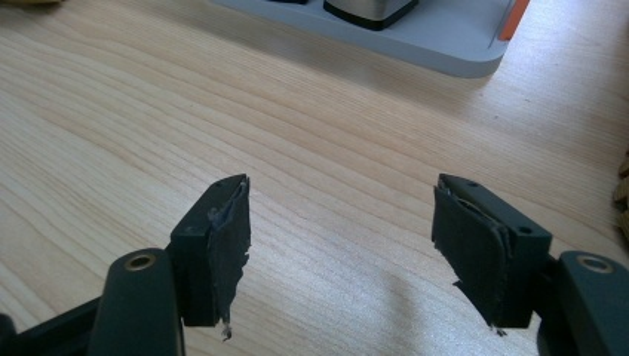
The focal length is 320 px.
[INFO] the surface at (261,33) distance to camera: 232mm
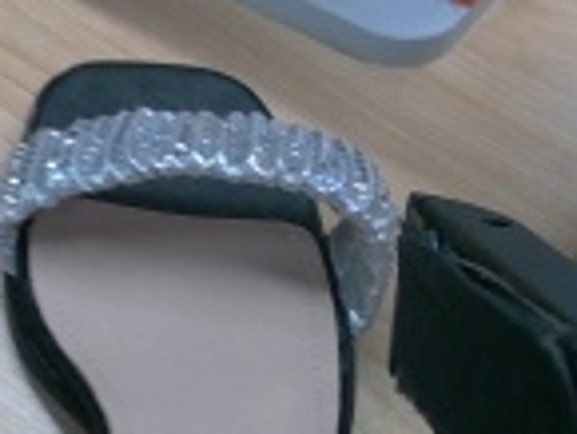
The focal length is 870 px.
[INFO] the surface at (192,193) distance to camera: 234mm
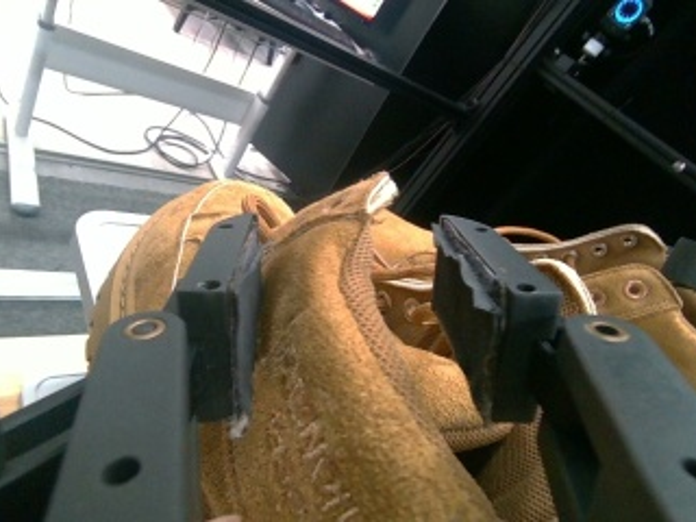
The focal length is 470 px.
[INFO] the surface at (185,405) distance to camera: 58mm
